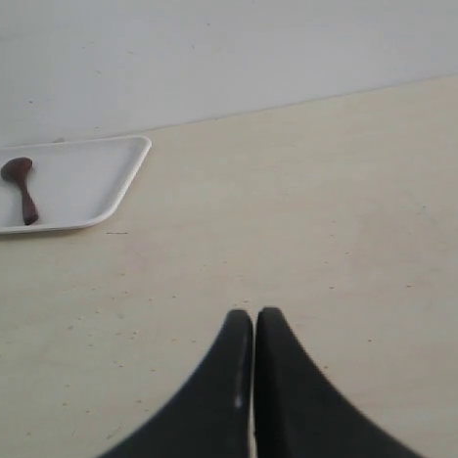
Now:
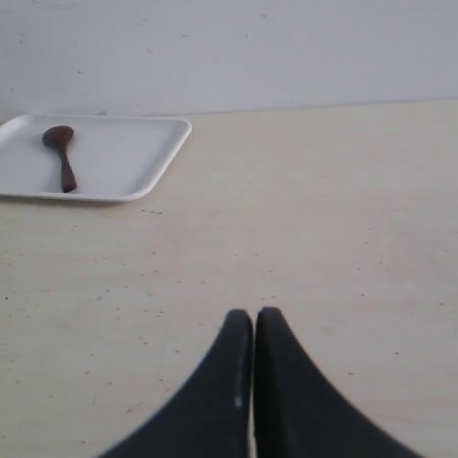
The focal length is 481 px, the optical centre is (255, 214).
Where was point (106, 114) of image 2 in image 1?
[63, 140]
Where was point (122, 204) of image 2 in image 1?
[87, 229]
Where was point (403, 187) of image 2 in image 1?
[363, 176]
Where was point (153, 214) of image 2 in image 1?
[118, 235]
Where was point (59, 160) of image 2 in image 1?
[19, 193]
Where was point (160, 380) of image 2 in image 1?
[139, 401]
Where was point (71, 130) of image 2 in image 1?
[30, 161]
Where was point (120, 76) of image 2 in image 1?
[73, 101]
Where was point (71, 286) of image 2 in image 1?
[41, 319]
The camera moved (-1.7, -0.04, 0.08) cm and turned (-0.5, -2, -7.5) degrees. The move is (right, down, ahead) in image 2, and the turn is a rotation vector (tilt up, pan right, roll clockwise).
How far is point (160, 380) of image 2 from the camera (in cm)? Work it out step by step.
In image 1: (139, 401)
Lens distortion: small
Without the rotation = (139, 401) rotated by (0.5, 2, 7.5) degrees = (134, 379)
Shift in x = 134 - 160 = -26 px
Pixels from centre = 134 - 255 = -121 px
Depth = (focal length * move right - pixels from centre * move ahead) / shift = (481 * (-1.7) - (-121) * 0.08) / (-26) = (-817.7 - (-9.68)) / (-26) = -808.02 / (-26) = 31.1 cm
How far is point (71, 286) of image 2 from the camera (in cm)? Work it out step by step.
In image 1: (41, 319)
Lens distortion: small
Without the rotation = (41, 319) rotated by (0.5, 2, 7.5) degrees = (50, 286)
Shift in x = 50 - 71 = -21 px
Pixels from centre = 50 - 255 = -205 px
Depth = (focal length * move right - pixels from centre * move ahead) / shift = (481 * (-1.7) - (-205) * 0.08) / (-21) = (-817.7 - (-16.4)) / (-21) = -801.3 / (-21) = 38.2 cm
